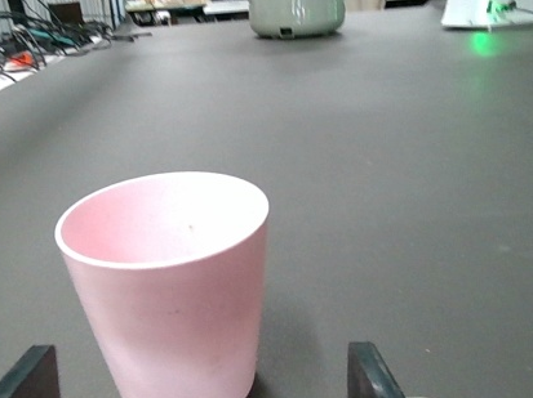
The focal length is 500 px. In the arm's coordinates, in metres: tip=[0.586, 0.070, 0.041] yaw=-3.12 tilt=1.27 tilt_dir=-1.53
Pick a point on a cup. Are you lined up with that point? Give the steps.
Cup: pixel (164, 295)
Spot straight below the gripper: (206, 378)
Gap right in the image ≈ -0.009 m
Gap up in the image ≈ 0.001 m
Image right, in the arm's axes = (cos(yaw), sin(yaw)) = (cos(-3.12), sin(-3.12)) = (-1.000, -0.022)
Image up, in the arm's axes = (-sin(yaw), cos(yaw)) = (0.022, -1.000)
Move = gap right × image right + gap up × image up = -0.009 × (-1.000, -0.022) + 0.001 × (0.022, -1.000) = (0.009, -0.001) m
Target = tip + move = (0.586, 0.070) + (0.009, -0.001) = (0.595, 0.069) m
Distance to move = √(0.009² + (-0.001)²) = 0.009 m
Lined up (within 0.02 m)? 0.009 < 0.02, so yes
